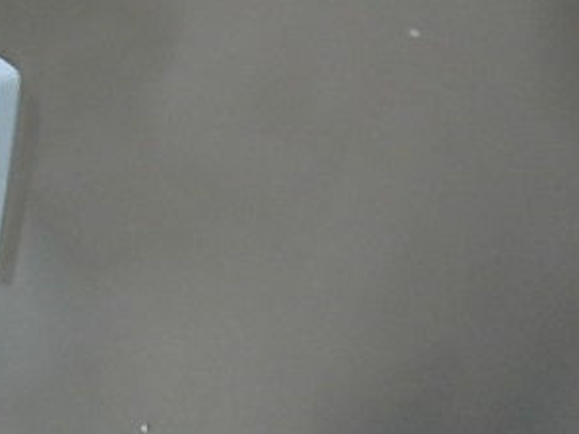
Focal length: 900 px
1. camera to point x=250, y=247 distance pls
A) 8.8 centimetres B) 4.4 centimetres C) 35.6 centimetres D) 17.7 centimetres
C
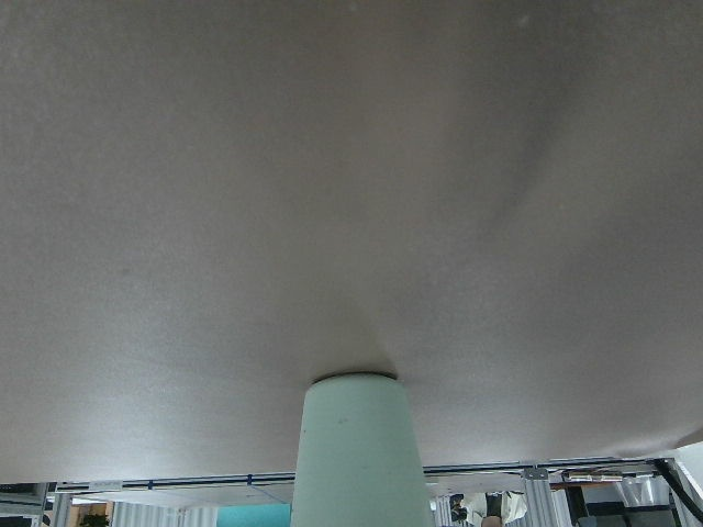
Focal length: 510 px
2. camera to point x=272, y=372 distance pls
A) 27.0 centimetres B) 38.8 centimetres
A
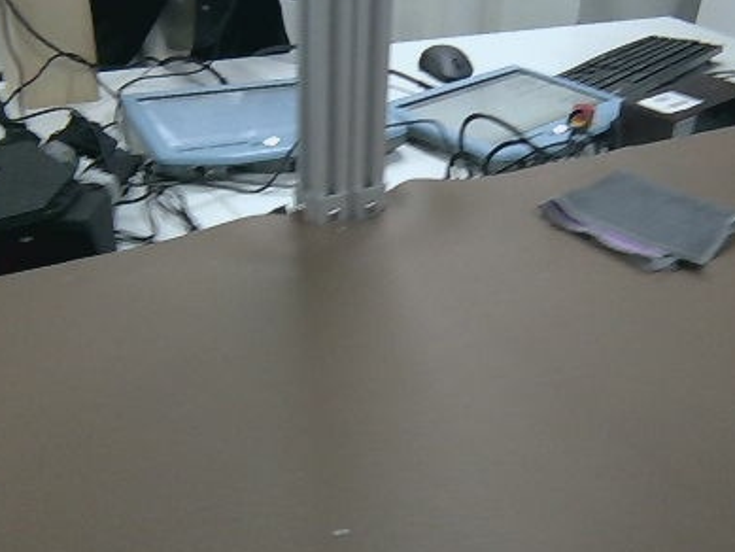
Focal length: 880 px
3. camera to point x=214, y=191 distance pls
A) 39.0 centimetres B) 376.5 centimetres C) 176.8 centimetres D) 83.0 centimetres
D
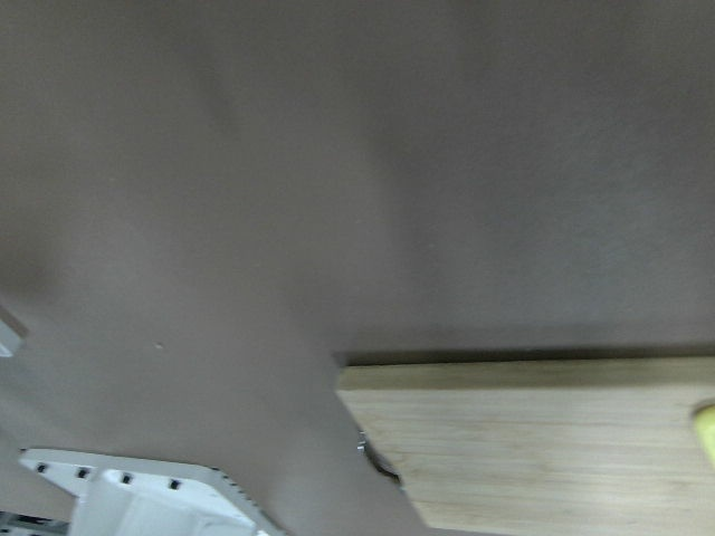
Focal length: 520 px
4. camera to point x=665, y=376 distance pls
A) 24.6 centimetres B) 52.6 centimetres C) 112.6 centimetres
A
